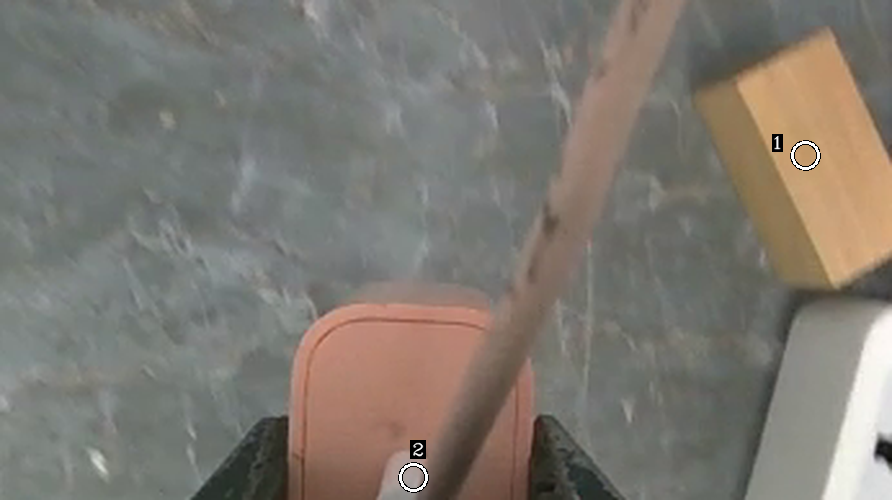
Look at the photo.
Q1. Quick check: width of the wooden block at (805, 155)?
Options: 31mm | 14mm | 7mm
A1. 31mm

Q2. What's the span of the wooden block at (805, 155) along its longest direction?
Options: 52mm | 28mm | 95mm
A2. 52mm

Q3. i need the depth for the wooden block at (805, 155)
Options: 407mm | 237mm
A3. 237mm

